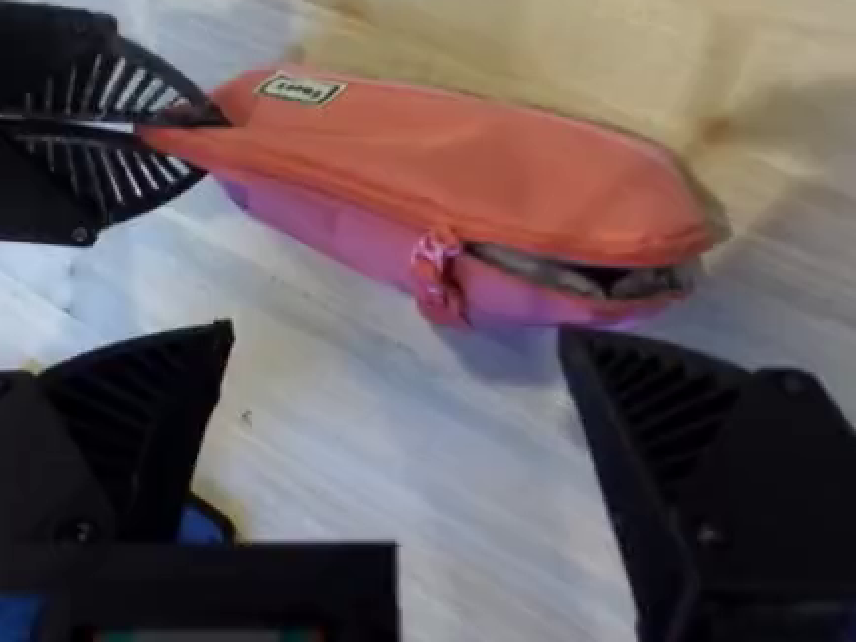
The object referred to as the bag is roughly 20.1 centimeters long.
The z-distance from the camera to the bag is 23.5 centimeters.
